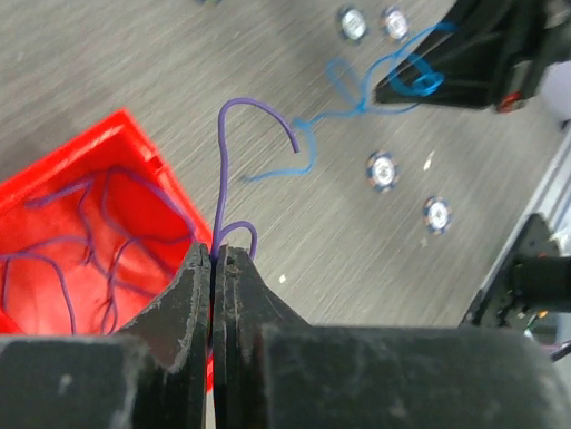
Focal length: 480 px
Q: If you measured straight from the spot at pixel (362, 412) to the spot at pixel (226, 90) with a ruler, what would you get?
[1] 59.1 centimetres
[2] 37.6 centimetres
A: 2
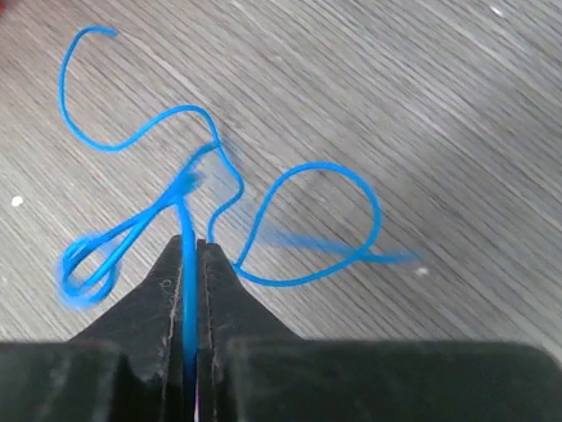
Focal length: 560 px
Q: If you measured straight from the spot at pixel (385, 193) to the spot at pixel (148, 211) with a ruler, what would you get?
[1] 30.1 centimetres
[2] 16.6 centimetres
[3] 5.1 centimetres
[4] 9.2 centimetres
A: 4
